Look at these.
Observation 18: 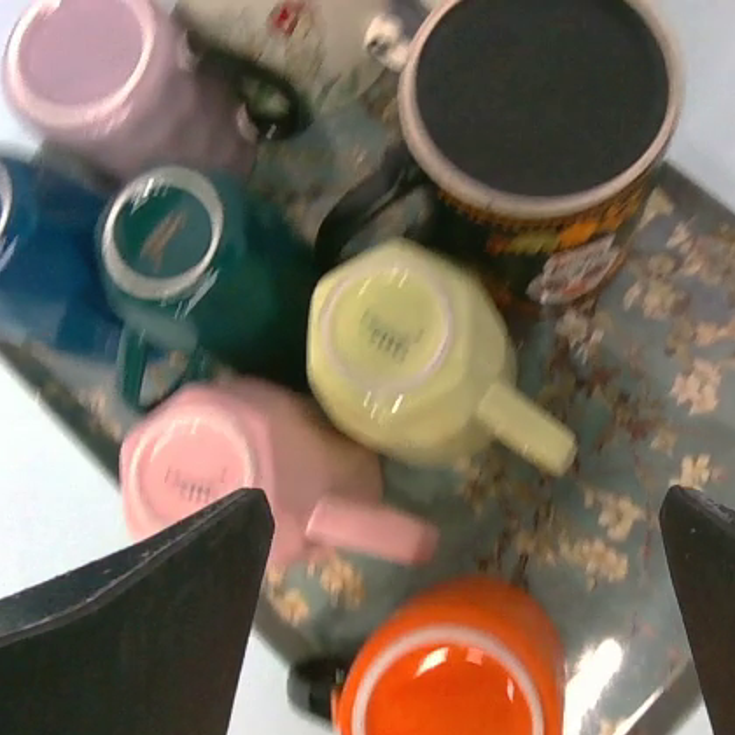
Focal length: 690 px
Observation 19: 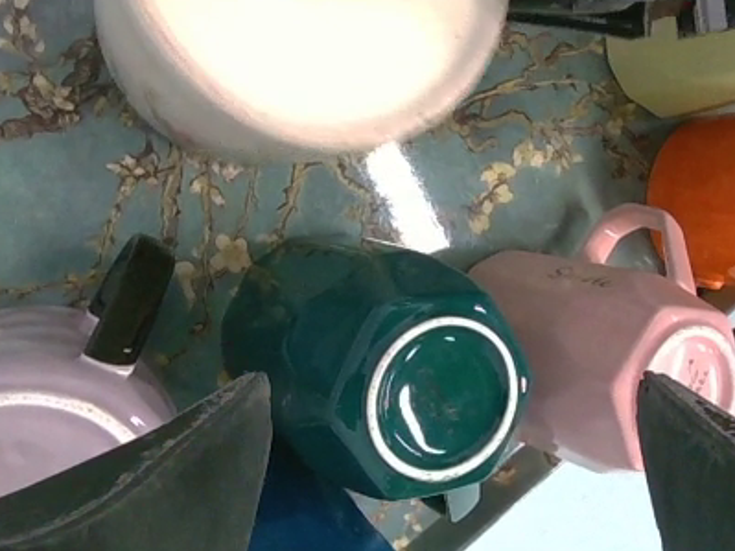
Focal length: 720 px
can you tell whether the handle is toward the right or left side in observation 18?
Right
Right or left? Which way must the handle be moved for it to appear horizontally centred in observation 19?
Right
